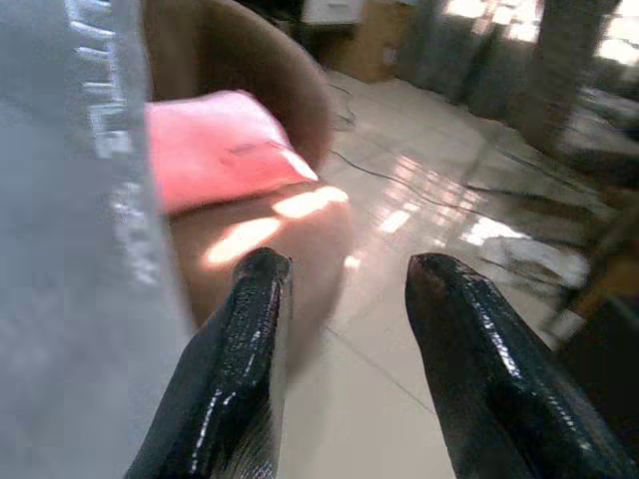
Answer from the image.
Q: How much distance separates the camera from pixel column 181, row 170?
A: Somewhere near 61.7 cm.
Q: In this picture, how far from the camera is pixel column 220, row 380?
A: That's 5.7 cm.
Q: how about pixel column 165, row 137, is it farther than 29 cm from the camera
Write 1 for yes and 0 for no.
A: 1
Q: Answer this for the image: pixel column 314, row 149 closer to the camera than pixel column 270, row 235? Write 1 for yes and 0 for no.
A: 0
